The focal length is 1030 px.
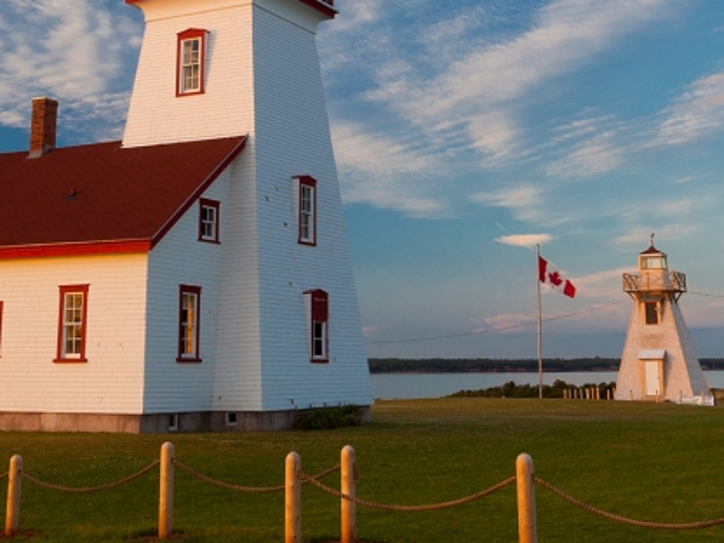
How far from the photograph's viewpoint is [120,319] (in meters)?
28.8

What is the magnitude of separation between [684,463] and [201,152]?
664 inches

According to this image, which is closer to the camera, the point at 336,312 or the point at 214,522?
the point at 214,522

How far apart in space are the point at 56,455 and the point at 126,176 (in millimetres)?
11655

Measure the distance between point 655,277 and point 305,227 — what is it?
31.3m

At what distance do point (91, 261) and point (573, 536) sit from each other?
18.9 m

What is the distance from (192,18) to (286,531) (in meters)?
23.5

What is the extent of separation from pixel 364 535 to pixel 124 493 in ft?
19.9

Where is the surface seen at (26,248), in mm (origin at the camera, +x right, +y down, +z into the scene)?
(-9943, -702, 30423)

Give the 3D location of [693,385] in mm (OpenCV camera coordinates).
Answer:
(18187, 6188, 58102)

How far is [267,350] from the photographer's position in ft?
101

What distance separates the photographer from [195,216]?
98.8ft

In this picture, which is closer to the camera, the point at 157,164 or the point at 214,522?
the point at 214,522

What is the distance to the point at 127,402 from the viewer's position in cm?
2850

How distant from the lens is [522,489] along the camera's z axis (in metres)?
11.9

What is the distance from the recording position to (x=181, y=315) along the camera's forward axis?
2992 centimetres

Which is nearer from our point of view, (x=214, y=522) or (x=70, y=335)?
(x=214, y=522)

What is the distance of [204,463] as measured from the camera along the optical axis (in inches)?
870

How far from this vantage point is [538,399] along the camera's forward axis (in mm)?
58858

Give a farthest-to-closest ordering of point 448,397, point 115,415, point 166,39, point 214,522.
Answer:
point 448,397 → point 166,39 → point 115,415 → point 214,522

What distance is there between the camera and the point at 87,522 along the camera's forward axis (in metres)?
15.8

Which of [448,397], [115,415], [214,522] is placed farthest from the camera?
[448,397]

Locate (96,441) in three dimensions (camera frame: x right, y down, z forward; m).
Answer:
(-6.64, 4.21, 26.04)
